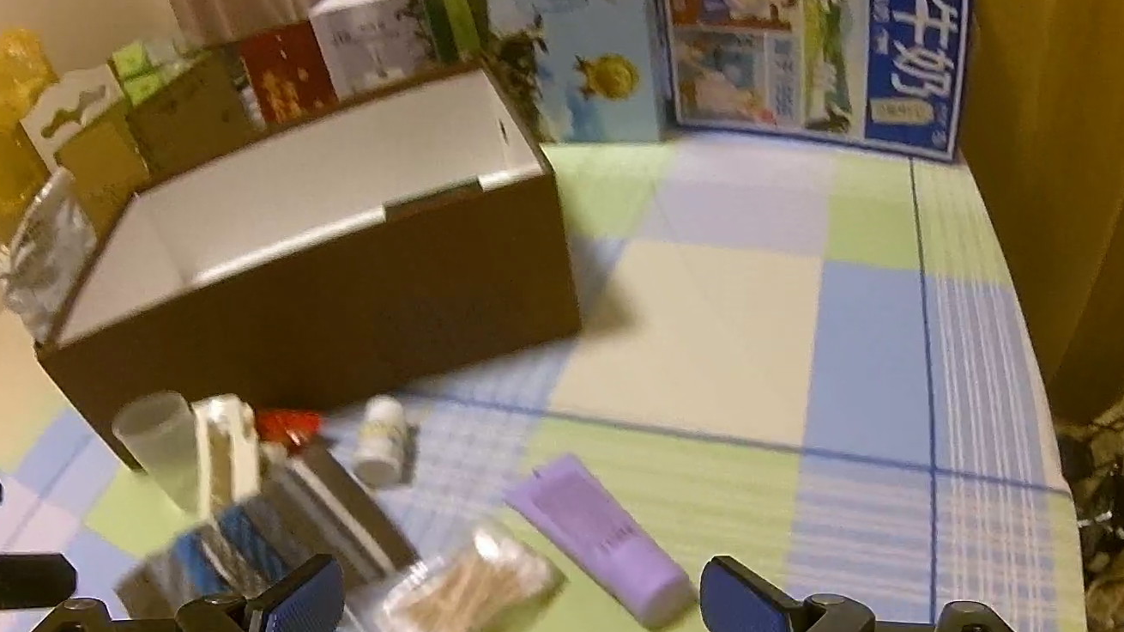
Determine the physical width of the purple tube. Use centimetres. Around 3.2 centimeters across.
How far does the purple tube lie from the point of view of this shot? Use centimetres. About 31.2 centimeters.
